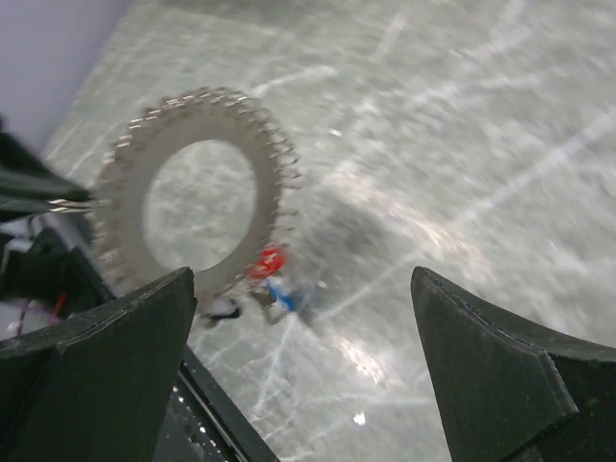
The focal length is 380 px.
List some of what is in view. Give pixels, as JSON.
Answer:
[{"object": "keyring", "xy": [272, 183]}]

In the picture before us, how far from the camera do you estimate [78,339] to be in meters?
0.079

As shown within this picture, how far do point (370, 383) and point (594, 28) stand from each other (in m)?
0.308

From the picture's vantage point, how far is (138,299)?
10.7 centimetres

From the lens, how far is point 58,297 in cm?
48.5

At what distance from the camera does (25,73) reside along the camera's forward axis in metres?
0.607

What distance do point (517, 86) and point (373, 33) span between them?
151 millimetres

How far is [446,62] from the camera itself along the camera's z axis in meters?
0.323

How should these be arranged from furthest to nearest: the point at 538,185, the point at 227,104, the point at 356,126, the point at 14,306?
the point at 14,306 > the point at 356,126 > the point at 538,185 > the point at 227,104

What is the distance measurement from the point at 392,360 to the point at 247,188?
0.723 ft

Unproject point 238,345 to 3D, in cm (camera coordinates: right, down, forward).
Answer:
(-7.1, 10.7, 34.9)

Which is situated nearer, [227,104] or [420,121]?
[227,104]

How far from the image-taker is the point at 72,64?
0.643 meters

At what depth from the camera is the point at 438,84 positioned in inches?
12.64

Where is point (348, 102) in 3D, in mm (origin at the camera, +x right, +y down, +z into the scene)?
(32, -121, 361)

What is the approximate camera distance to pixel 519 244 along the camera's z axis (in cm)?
26.0

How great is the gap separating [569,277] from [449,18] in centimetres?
24.0

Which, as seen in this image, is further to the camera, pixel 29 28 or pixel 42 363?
pixel 29 28
